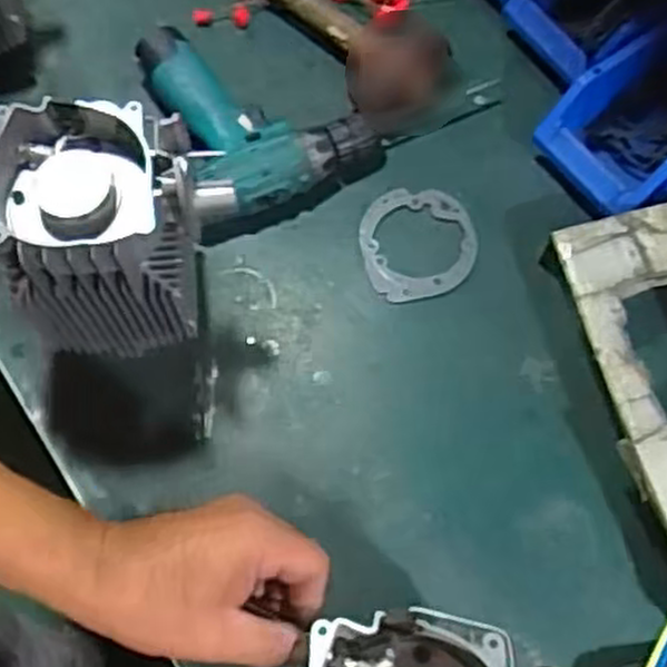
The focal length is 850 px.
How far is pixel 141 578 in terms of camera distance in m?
0.408

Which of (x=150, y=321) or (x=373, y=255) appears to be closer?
(x=150, y=321)

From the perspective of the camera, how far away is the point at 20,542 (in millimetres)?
389

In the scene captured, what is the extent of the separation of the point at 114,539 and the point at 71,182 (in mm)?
274

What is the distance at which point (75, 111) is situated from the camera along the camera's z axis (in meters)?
0.587

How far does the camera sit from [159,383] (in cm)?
70.8

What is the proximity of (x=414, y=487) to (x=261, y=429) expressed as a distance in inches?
5.22

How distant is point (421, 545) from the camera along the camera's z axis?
65.7cm

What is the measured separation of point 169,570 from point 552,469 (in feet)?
1.182

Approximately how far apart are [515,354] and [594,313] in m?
0.073

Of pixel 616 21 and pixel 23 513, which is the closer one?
pixel 23 513

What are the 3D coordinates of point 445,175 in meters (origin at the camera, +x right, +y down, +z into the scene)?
(0.103, -0.145, 0.787)

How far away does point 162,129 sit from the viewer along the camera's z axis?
55.1cm

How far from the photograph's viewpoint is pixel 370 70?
813 mm

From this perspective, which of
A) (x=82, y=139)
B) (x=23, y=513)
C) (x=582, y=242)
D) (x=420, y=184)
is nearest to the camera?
(x=23, y=513)

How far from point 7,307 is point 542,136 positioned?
0.496 m

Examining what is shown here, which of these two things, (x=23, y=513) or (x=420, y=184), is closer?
(x=23, y=513)

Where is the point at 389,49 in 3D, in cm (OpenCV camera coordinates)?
(5.3, -27.0, 81.7)

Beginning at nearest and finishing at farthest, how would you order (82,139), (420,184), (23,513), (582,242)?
(23,513) → (82,139) → (582,242) → (420,184)

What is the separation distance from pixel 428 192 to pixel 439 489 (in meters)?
0.269

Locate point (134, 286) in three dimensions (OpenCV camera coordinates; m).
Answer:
(-0.137, -0.032, 0.584)

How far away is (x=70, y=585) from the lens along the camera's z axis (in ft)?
1.316

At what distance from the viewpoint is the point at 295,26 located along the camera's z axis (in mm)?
834
